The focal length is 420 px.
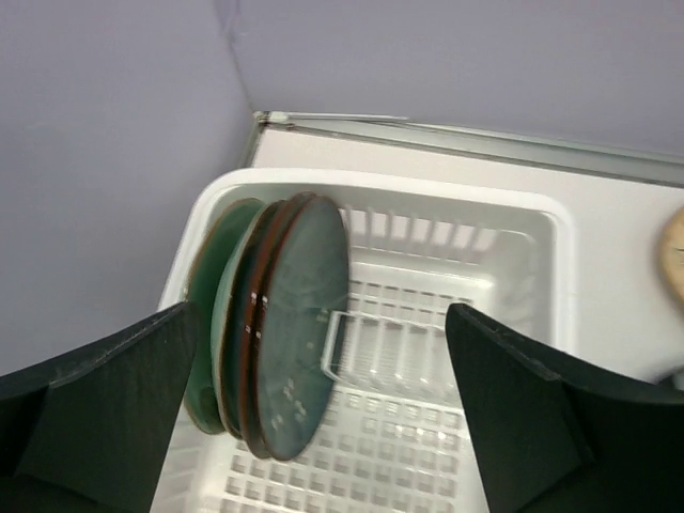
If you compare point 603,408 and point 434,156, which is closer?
point 603,408

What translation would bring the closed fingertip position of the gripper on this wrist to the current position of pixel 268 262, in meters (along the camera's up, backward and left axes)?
(0.017, -0.127, 0.040)

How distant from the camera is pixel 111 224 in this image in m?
0.365

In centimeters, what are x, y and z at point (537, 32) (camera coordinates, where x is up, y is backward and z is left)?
(21.6, -38.6, -18.7)

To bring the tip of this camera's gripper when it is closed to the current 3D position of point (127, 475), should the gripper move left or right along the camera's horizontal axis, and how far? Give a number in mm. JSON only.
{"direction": "left", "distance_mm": 46}

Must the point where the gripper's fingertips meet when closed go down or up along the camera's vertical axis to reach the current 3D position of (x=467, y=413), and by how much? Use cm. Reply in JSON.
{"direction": "down", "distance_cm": 2.9}

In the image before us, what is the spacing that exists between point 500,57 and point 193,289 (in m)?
0.374

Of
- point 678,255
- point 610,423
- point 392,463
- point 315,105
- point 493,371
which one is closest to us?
point 610,423

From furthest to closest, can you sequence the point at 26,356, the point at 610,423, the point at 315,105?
the point at 315,105, the point at 26,356, the point at 610,423

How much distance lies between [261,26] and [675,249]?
511 mm

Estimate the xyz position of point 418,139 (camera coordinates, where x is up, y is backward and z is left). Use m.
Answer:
(0.162, -0.546, -0.106)

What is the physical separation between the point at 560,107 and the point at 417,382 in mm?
342

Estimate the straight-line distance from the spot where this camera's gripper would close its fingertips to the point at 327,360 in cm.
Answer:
26.7

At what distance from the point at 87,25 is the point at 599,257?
53.1 centimetres

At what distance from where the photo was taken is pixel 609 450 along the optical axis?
6.1 centimetres

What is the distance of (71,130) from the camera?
0.305 metres

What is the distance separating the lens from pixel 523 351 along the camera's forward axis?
0.315 ft

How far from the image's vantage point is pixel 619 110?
0.447 m

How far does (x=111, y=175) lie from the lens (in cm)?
35.4

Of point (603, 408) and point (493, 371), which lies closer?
point (603, 408)

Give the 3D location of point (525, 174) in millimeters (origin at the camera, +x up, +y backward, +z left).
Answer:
(109, -511, -231)

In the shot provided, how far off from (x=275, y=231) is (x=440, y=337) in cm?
23.9

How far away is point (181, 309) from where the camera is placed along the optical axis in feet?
0.447

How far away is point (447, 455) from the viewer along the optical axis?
398 millimetres

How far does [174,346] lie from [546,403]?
0.341 feet

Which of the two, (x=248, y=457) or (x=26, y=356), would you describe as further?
(x=248, y=457)

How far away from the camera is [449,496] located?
0.385 meters
